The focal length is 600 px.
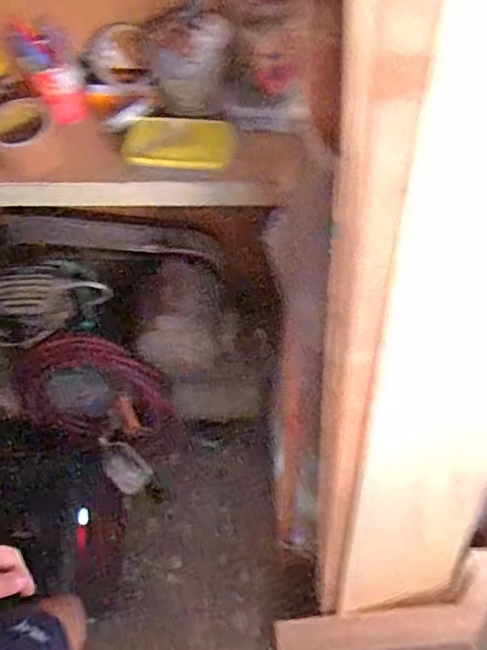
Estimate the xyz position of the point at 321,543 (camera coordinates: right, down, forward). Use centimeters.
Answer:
(12.7, 35.4, 102.3)

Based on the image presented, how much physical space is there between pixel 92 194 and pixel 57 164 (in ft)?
0.248

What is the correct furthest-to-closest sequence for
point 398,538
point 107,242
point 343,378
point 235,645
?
point 235,645, point 107,242, point 398,538, point 343,378

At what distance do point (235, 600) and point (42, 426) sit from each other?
553 millimetres

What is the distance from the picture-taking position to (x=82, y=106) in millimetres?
868

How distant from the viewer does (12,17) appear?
87.1cm

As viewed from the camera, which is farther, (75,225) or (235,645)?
(235,645)

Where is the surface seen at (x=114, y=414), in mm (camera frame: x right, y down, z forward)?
(-268, 181, 1270)

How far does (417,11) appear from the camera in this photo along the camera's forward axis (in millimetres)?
390

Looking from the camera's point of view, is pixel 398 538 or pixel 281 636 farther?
pixel 281 636

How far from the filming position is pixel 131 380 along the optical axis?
1240 millimetres

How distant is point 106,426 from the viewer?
1.278m

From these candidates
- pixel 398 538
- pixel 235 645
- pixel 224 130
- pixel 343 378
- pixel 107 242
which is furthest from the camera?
pixel 235 645

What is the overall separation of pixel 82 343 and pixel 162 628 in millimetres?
635

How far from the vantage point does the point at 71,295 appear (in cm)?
111.4

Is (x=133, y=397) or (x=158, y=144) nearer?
(x=158, y=144)

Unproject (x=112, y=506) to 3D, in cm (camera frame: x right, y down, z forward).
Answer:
(-27.3, 37.3, 128.7)

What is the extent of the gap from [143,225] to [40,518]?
2.069 ft

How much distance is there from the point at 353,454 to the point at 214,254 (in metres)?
0.500

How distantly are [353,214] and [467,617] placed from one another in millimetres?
1012

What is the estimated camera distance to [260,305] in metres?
1.182

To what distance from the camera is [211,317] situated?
1.211 meters

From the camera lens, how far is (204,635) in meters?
1.315
